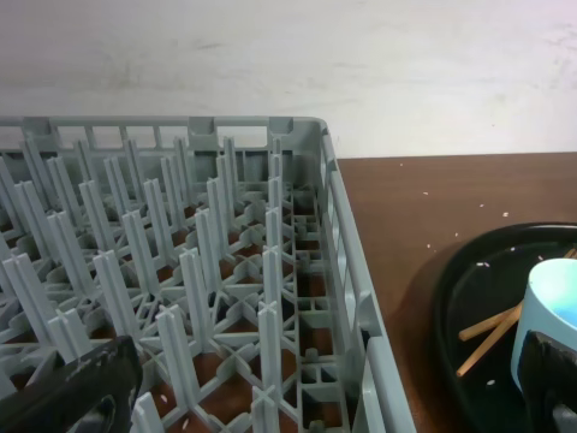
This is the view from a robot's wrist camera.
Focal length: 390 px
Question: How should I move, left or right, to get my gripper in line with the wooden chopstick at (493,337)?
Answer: right

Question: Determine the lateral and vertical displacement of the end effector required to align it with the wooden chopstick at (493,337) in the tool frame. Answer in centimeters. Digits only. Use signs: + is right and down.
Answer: (13.1, 15.4)

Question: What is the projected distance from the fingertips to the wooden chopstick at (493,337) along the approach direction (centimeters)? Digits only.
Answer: 17.0

